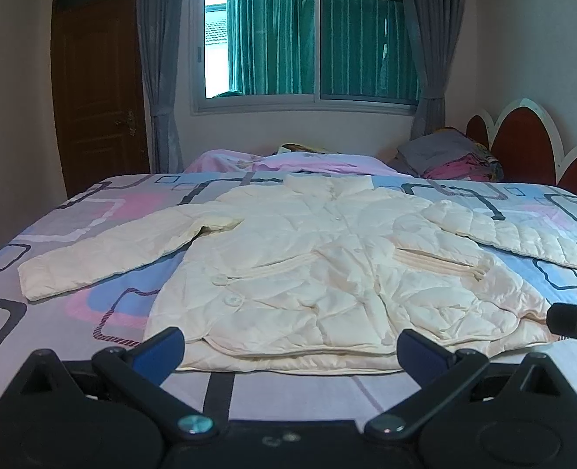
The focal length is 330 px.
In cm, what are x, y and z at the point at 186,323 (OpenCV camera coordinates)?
(-11.1, 9.5, 32.9)

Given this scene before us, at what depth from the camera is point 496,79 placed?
65.58 inches

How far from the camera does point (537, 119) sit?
1265mm

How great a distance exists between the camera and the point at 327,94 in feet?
6.89

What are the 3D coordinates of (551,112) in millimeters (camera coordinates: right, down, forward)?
(1363, -667, 1198)

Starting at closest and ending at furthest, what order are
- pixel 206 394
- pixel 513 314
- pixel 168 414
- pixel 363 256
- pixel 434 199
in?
1. pixel 168 414
2. pixel 206 394
3. pixel 513 314
4. pixel 363 256
5. pixel 434 199

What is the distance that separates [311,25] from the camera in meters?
1.89

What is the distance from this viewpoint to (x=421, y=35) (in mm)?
1758

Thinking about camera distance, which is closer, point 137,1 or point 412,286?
point 412,286

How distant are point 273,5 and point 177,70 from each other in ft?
2.59

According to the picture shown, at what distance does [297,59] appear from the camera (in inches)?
78.80

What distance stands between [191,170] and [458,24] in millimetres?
2053

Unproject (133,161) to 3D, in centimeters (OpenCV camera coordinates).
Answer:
(-111.7, -54.0, 211.9)

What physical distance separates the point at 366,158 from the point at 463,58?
1.51 m

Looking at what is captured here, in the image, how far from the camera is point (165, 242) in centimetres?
51.5

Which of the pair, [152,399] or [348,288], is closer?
[152,399]

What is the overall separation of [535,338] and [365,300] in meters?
0.21

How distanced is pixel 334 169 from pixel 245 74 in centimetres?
138.6

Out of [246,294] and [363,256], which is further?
[363,256]

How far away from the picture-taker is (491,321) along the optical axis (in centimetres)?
31.7

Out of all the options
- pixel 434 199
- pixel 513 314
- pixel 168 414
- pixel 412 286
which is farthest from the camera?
pixel 434 199

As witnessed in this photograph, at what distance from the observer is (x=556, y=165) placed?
1.18 meters

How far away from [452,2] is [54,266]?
8.524 ft
